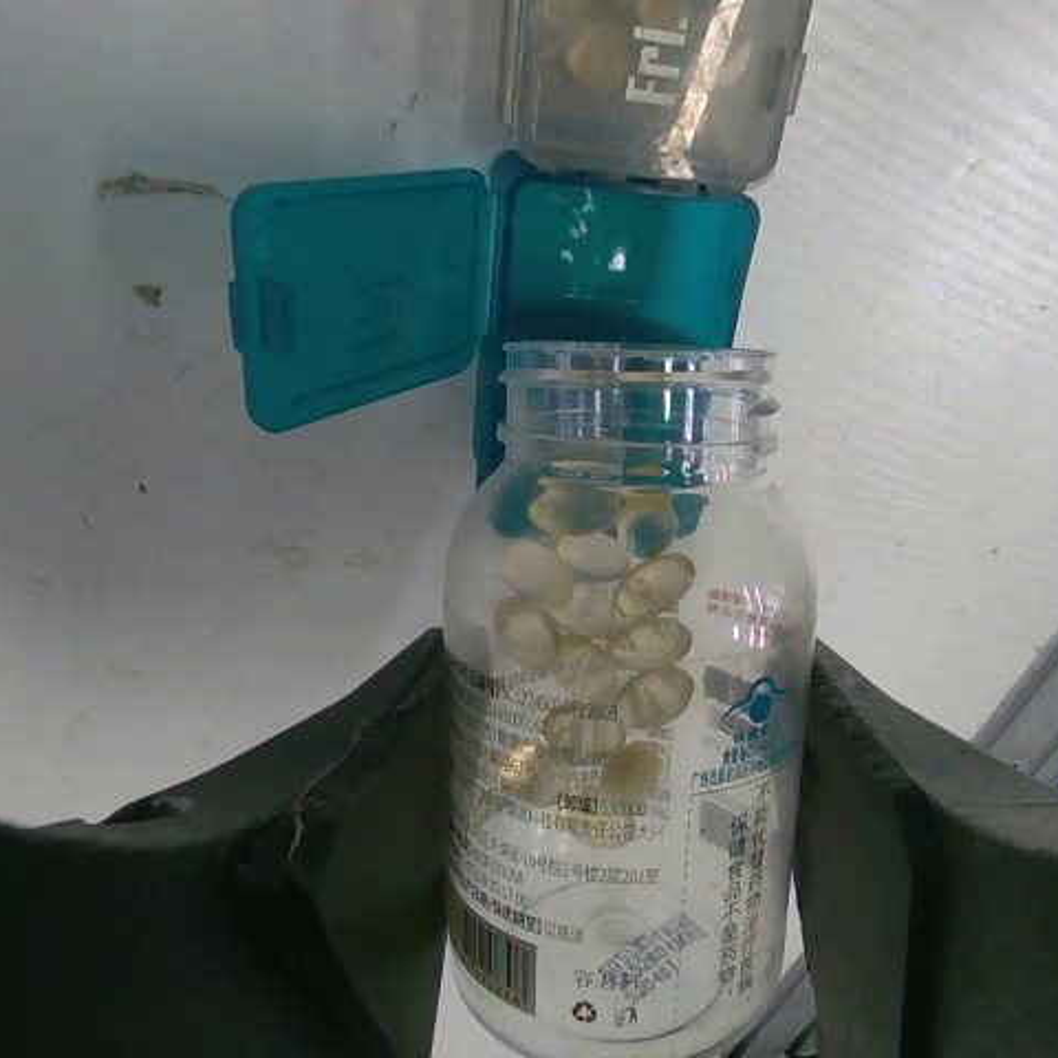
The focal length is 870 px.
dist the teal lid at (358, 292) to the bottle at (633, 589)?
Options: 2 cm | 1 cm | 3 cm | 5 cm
5 cm
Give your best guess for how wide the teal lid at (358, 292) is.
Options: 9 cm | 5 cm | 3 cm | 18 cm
3 cm
